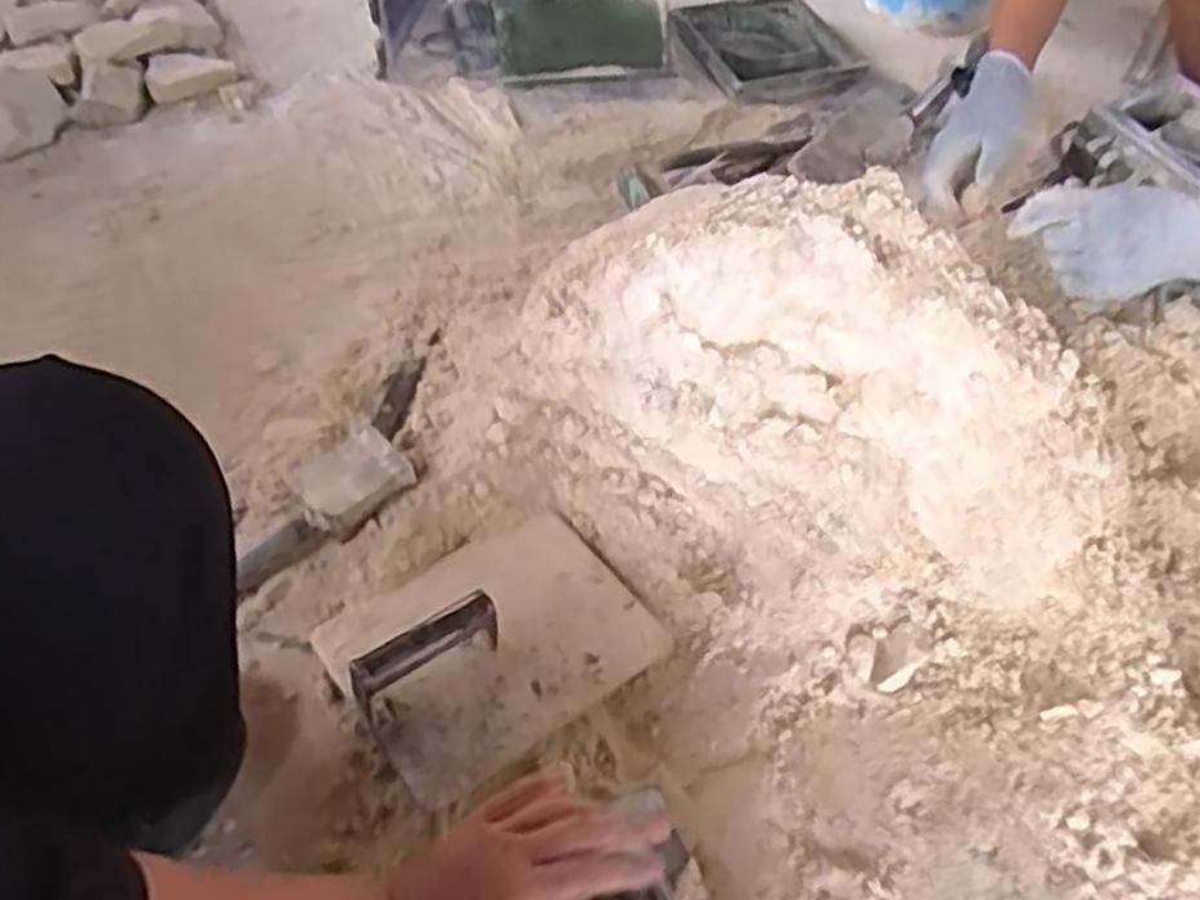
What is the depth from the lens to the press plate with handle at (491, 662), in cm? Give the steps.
Opposite edges: (371, 732), (609, 565)
Real size across the view ≈ 20.4 cm
Size in pixels = √((609 − 371)² + (732 − 565)²) = 291 px
Focal length ≈ 1000 px
Distance from the camera = focal length × real size / size in pixels = 1000 × 20.4 / 291 = 70.1 cm
